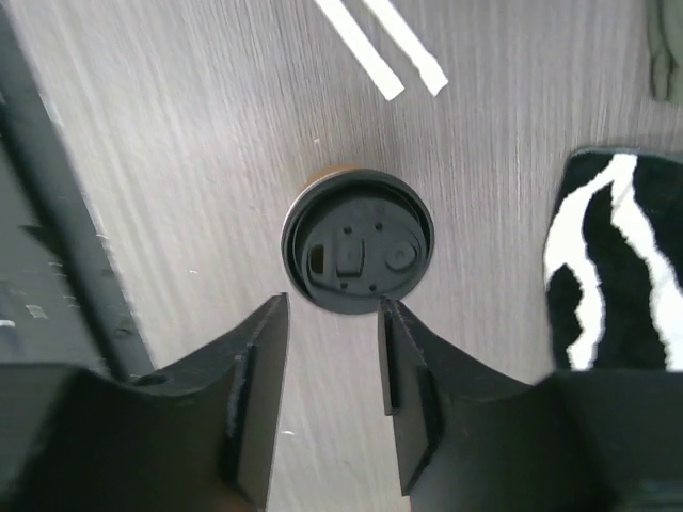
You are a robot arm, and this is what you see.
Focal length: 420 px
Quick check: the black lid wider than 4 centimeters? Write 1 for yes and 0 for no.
1
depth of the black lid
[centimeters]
22.7
